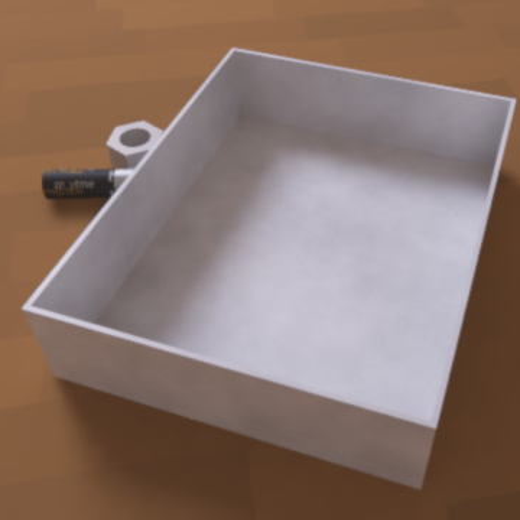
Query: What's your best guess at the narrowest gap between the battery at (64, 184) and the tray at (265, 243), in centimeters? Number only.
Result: 1.4
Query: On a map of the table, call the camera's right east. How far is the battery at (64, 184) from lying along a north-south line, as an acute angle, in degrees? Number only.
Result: 85
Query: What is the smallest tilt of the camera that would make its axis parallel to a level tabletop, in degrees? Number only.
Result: 47
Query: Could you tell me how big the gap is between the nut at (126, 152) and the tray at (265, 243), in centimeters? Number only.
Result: 2.1
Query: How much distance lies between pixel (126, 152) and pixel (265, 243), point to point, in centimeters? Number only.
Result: 9.1
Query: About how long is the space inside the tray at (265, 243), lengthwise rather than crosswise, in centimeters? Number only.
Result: 18.3
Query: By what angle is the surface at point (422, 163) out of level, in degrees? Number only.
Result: 0
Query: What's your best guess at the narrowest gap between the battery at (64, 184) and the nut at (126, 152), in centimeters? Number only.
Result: 0.7
